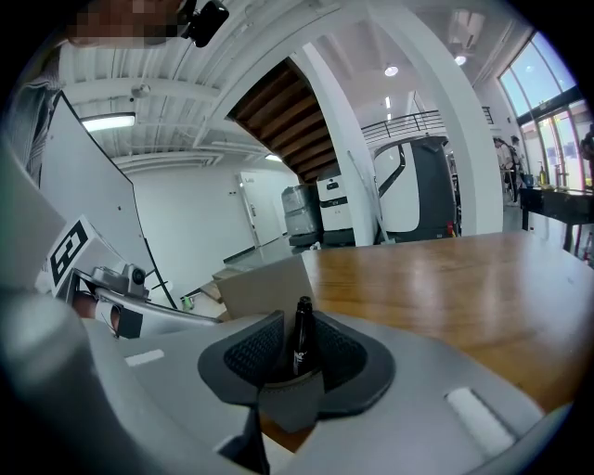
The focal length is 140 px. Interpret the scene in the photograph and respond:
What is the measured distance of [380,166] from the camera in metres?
1.087

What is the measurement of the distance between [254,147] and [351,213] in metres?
2.659

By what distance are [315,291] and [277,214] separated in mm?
3849

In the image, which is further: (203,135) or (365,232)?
(203,135)

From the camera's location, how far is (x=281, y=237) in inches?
158.93

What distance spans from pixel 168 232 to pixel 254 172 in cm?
256.1

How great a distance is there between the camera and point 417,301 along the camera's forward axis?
0.206 meters

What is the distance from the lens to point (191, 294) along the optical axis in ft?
7.379

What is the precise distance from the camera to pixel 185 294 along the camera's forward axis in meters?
2.142

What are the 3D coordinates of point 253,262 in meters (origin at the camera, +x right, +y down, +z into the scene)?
(-0.761, 0.392, 2.384)

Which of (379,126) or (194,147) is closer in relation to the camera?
(194,147)

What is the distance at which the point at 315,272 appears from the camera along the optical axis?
1.490 feet

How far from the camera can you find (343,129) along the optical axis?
1.010 meters

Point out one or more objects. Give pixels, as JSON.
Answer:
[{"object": "grey pen holder", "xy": [264, 284]}, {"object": "black marker", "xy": [302, 345]}]

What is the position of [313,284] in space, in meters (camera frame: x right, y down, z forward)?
(0.045, 0.126, 0.385)

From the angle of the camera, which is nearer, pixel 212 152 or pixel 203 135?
pixel 203 135

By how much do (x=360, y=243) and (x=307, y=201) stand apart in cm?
127.4

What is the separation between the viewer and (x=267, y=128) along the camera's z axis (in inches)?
75.27
